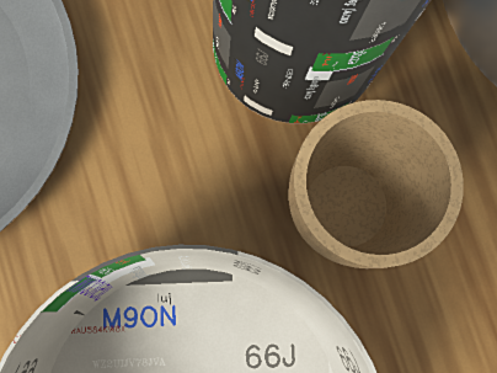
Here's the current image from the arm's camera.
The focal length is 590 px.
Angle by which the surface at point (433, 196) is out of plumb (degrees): 4
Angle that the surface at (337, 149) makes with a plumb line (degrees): 12
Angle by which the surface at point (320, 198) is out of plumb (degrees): 90
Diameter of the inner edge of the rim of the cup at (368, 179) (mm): 44
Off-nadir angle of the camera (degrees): 12
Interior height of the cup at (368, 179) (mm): 44
